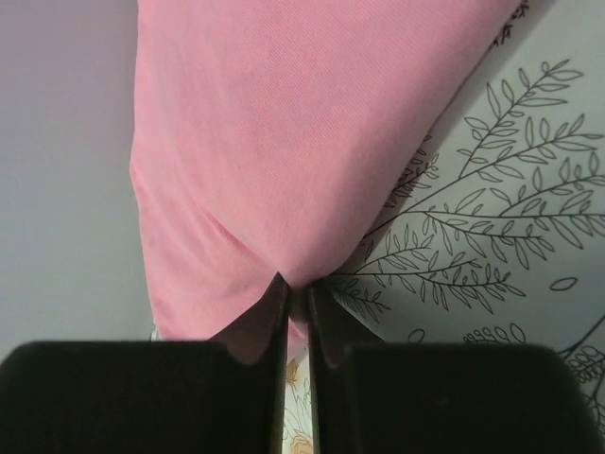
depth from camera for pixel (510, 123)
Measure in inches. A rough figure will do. ~3 inches.
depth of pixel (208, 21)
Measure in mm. ~148 millimetres.
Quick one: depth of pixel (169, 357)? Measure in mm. ~33 millimetres.
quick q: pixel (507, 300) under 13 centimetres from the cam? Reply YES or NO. YES.
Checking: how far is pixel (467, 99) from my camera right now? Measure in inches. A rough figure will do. ~4 inches.
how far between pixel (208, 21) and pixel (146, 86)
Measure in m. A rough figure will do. ~0.09 metres.
